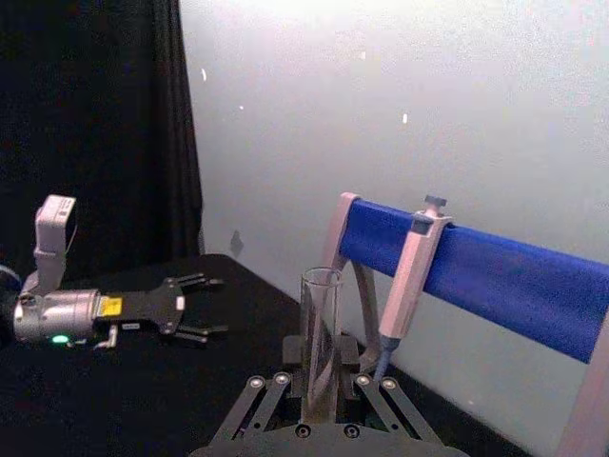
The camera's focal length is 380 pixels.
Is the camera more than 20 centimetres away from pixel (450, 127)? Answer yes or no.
Yes.

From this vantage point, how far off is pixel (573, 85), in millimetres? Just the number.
339

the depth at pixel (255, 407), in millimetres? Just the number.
126

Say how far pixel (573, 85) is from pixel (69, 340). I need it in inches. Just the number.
22.8

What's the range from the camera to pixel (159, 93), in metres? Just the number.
0.981

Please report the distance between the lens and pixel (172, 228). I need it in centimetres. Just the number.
104.8

